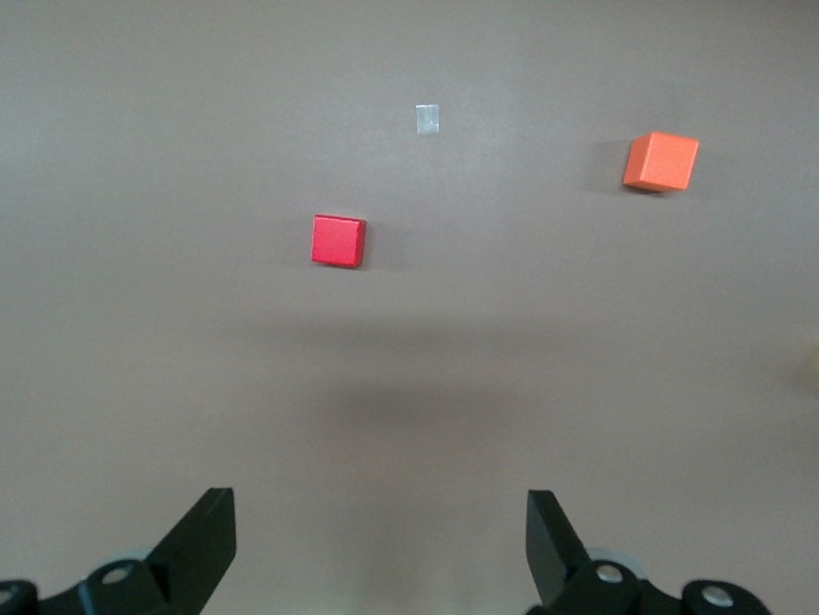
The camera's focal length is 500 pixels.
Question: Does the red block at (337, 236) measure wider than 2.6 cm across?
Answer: Yes

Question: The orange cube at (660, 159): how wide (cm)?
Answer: 6.1 cm

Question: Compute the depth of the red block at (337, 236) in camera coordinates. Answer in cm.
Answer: 51.2 cm

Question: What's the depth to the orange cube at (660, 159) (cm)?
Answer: 48.7 cm

